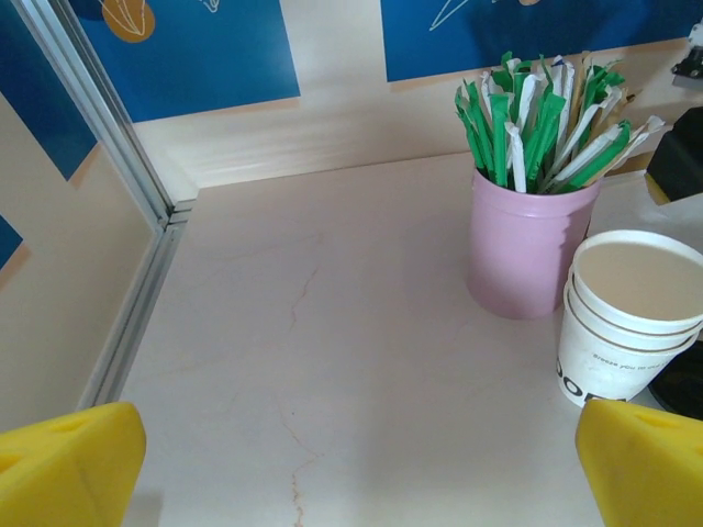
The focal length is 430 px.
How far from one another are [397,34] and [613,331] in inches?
18.00

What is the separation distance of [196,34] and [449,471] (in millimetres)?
579

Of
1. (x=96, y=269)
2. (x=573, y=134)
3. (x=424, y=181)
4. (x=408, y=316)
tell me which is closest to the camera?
(x=573, y=134)

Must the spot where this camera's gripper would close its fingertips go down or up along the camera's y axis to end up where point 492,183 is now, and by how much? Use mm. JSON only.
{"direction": "up", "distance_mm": 101}

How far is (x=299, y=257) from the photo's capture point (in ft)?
1.844

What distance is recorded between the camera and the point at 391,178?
656 millimetres

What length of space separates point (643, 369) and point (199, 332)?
0.429 m

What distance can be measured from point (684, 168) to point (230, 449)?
45.9 centimetres

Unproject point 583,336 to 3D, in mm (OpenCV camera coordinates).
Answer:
(166, 53, 309)

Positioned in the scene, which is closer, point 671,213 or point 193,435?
point 193,435

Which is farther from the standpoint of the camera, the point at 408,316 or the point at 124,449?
the point at 408,316

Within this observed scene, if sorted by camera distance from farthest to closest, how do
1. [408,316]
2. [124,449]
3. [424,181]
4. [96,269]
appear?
[424,181] → [96,269] → [408,316] → [124,449]

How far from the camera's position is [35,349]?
1.463 ft

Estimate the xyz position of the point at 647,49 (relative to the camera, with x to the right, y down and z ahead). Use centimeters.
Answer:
(40.5, -29.2, 58.7)

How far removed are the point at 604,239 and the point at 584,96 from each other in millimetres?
122

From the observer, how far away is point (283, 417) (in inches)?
16.03

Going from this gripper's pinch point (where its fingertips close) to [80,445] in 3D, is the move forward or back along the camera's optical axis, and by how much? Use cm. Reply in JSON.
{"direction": "back", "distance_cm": 1.8}

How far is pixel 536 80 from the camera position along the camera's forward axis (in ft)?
1.065

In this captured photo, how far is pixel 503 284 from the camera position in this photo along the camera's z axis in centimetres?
42.5

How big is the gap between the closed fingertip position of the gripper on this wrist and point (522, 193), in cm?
30.1

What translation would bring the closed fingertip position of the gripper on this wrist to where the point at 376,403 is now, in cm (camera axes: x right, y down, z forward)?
(2.1, 9.7, 31.1)

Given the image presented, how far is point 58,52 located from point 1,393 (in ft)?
1.312

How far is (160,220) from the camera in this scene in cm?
70.9

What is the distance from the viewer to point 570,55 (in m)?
0.588

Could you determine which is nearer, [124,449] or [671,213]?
[124,449]

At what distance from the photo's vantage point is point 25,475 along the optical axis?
64 mm

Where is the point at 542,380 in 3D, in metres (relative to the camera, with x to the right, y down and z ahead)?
(0.175, 0.108, 0.396)
